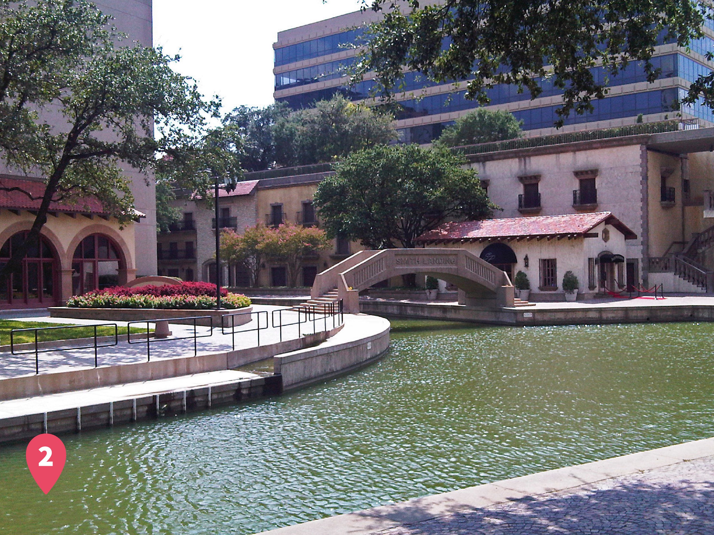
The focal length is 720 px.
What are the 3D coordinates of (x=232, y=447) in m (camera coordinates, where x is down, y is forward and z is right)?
(3.09, 12.46, -2.14)

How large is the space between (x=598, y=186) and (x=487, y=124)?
16.1 meters

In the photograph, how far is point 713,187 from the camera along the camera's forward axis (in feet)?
147

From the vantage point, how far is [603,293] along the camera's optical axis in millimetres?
39754

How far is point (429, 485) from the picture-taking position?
1015cm

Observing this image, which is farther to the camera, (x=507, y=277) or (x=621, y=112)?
(x=621, y=112)

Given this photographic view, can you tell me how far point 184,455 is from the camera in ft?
39.2

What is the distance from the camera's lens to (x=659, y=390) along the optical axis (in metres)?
16.9

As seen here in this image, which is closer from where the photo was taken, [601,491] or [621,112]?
[601,491]

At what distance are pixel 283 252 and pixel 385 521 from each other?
43322 mm

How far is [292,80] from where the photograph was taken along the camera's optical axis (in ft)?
256

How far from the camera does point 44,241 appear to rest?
33.5 m

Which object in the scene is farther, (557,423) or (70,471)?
(557,423)

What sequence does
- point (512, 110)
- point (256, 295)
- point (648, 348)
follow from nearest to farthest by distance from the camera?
1. point (648, 348)
2. point (256, 295)
3. point (512, 110)

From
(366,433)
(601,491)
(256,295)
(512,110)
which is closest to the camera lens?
(601,491)

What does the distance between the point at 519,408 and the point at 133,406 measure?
25.8 feet

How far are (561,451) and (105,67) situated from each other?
16.9 meters

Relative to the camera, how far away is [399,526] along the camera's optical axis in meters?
6.90

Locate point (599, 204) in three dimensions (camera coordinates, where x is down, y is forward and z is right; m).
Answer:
(-3.81, 43.21, 14.59)

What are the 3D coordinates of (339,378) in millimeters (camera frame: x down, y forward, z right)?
(2974, 19356, -476)

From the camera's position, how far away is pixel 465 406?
15.7m

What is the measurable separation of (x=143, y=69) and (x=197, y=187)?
3883 mm

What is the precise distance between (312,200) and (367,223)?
34.0ft
